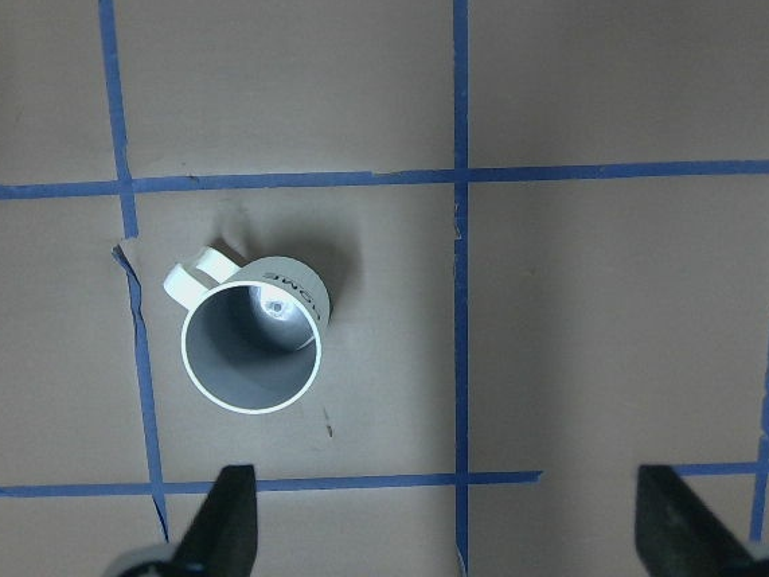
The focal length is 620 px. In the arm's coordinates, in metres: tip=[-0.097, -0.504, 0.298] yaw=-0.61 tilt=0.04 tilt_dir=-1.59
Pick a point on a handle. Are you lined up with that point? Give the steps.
Handle: pixel (184, 287)
Going straight down, the gripper lands at: (405, 276)
Offset right in the picture ≈ -0.137 m
Offset up in the picture ≈ 0.011 m
Picture right, in the arm's axes = (cos(yaw), sin(yaw)) = (cos(-0.61), sin(-0.61)) = (0.820, -0.573)
Picture up, in the arm's axes = (-sin(yaw), cos(yaw)) = (0.573, 0.820)
Move = offset right × picture right + offset up × picture up = -0.137 × (0.820, -0.573) + 0.011 × (0.573, 0.820) = (-0.106, 0.088) m
Target = tip + move = (-0.097, -0.504) + (-0.106, 0.088) = (-0.203, -0.416) m
Length of the move = √((-0.106)² + 0.088²) = 0.138 m
Lined up (within 0.02 m)? 0.138 ≥ 0.02, so no
